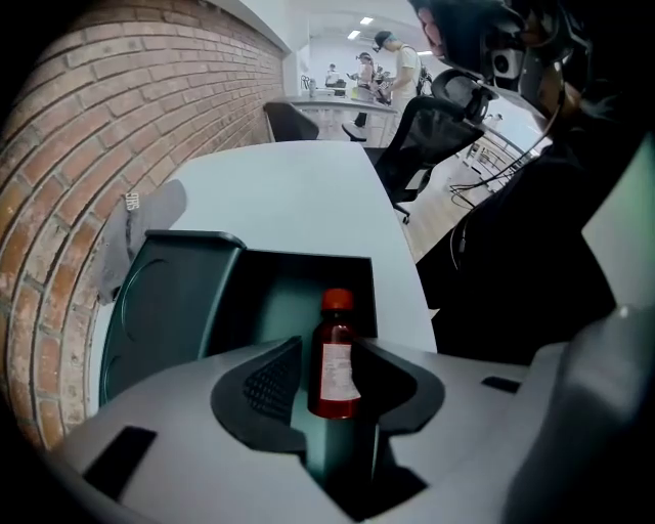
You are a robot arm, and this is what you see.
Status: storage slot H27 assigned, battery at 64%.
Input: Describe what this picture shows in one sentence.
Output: A gripper holds a reddish-brown bottle with a red cap over a dark green container on a white table, with a brick wall on the left and people and office chairs in the background.
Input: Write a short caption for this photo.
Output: A gripper with a red-capped bottle between its jaws beside a brick wall.
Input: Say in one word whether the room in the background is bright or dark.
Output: Bright
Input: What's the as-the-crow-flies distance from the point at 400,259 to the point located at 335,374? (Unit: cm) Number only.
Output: 17.5
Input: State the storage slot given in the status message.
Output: The storage slot is H27.
